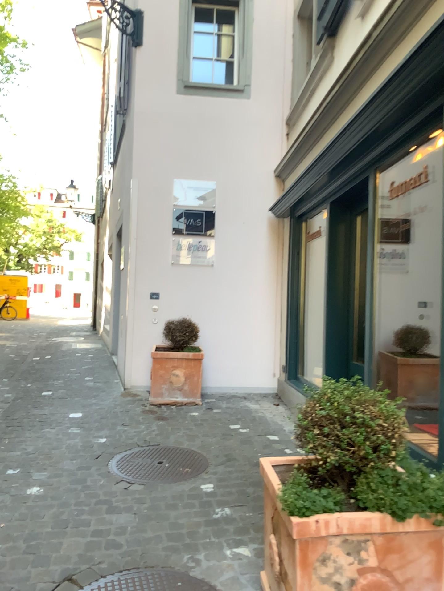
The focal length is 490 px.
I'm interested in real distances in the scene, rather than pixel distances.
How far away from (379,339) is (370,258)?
551 millimetres

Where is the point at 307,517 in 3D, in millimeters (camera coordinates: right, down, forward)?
(277, 733, 1614)

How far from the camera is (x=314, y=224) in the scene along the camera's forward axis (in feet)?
16.0

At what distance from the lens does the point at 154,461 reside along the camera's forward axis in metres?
3.50

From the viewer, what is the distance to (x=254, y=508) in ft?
9.30

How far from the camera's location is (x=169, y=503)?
9.38ft

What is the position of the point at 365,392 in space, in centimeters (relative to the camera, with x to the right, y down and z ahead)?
(54, 37, 187)

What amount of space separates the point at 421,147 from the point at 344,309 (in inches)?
72.6

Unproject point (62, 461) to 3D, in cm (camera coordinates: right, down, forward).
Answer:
(-113, 118, 345)

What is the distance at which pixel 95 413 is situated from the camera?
464cm

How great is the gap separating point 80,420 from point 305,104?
3640mm

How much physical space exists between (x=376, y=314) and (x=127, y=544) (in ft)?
6.86

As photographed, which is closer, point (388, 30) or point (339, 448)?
point (339, 448)

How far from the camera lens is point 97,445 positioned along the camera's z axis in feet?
12.5

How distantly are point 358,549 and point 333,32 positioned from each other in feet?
12.7

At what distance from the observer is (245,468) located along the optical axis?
338cm

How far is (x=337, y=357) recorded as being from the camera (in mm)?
4367

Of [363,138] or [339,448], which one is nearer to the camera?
[339,448]

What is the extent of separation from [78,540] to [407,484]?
167 cm

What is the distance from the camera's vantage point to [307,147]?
459 centimetres
